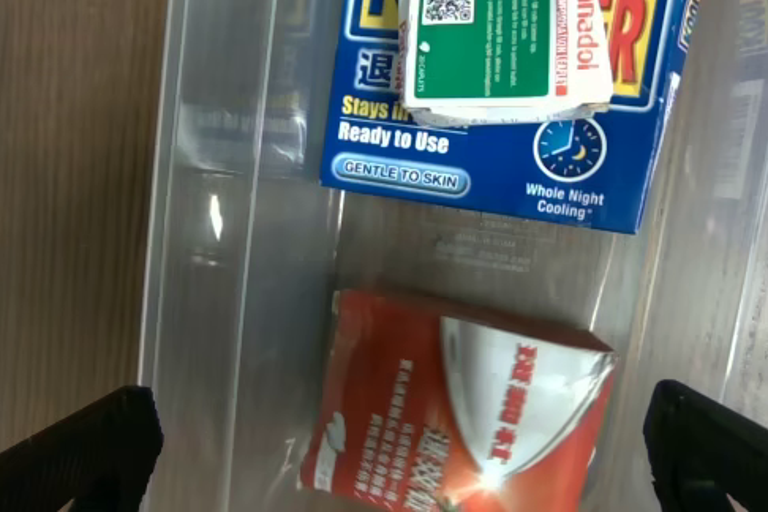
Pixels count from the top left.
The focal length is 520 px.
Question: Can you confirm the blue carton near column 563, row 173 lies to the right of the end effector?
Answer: yes

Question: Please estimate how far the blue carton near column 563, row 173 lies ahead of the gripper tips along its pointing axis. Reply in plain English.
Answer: Looking down the gripper's axis, the fingertips are behind the blue carton near column 563, row 173 by 75 millimetres.

